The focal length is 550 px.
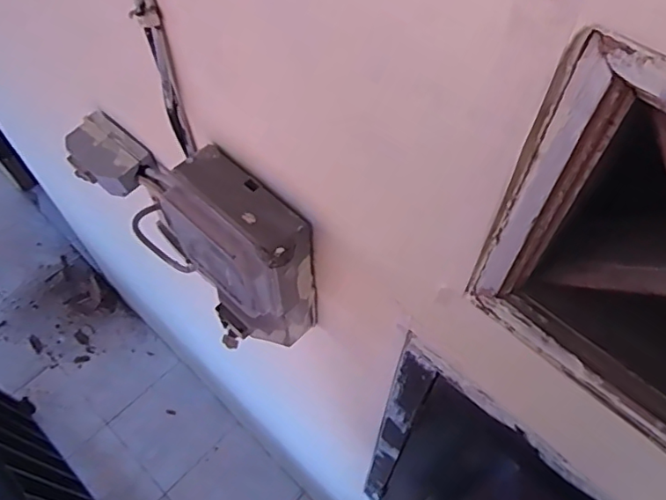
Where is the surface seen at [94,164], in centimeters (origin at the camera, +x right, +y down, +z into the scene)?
(-30.5, -11.0, 71.8)

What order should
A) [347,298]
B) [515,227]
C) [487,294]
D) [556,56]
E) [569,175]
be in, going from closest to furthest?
[556,56] → [569,175] → [515,227] → [487,294] → [347,298]

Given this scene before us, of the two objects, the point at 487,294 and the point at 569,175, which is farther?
the point at 487,294

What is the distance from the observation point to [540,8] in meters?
0.20

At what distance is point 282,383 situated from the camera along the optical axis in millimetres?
2708

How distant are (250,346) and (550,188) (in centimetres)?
262.8

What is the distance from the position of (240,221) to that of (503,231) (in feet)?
0.81

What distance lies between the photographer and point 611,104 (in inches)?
8.38

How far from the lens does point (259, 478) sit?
2.54 metres

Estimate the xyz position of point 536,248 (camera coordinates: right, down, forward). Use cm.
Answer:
(11.1, -0.1, 29.8)

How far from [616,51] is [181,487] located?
9.044 ft

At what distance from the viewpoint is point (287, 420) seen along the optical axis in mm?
2635

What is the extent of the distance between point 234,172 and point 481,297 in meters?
0.25

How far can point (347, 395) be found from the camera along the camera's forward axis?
255.3cm

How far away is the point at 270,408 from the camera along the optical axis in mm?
2689

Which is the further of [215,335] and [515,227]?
[215,335]

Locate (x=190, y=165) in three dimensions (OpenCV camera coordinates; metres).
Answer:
(-0.128, -0.076, 0.501)

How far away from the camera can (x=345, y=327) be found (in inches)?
103.72

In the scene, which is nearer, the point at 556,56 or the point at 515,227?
the point at 556,56

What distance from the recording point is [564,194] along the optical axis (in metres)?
0.26

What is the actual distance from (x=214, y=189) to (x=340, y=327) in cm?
220.1

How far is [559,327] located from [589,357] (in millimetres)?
24

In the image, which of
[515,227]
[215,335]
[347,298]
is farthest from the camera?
[215,335]
